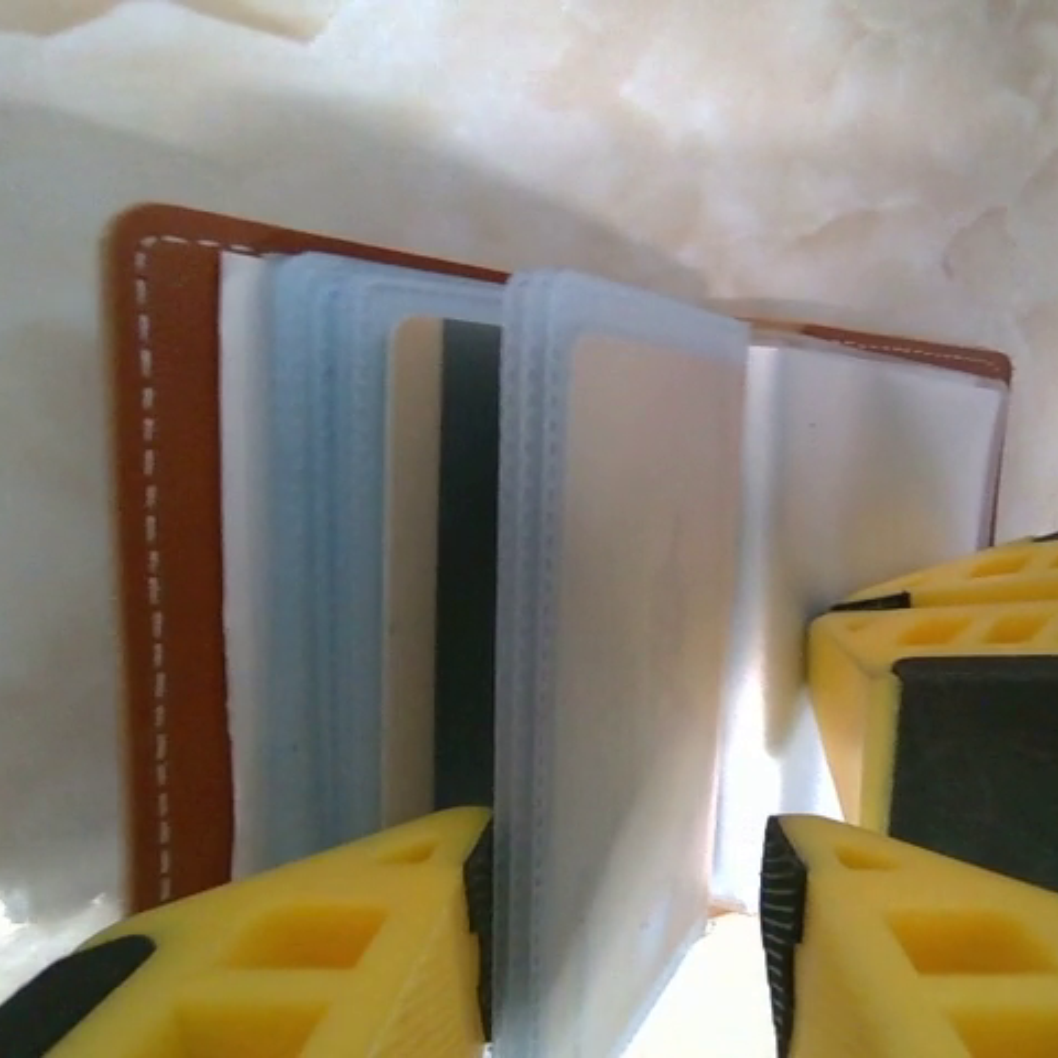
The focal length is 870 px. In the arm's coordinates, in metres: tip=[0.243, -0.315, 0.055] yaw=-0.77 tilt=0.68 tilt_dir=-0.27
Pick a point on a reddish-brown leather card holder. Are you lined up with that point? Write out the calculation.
Reddish-brown leather card holder: at (162, 552)
Spot straight below the gripper: (604, 828)
Error right in the picture ~ -0.039 m
Error up in the picture ~ 0.030 m
Picture right, in the arm's axes = (cos(yaw), sin(yaw)) = (cos(-0.77), sin(-0.77)) = (0.718, -0.696)
Picture up, in the arm's axes = (-sin(yaw), cos(yaw)) = (0.696, 0.718)
Move = error right * picture right + error up * picture up = -0.039 * (0.718, -0.696) + 0.030 * (0.696, 0.718) = (-0.007, 0.049) m
New position = tip + move = (0.243, -0.315) + (-0.007, 0.049) = (0.236, -0.266) m
Length of the move = sqrt((-0.007)**2 + 0.049**2) = 0.049 m
Lined up (within 0.02 m)? 0.049 >= 0.02, so no
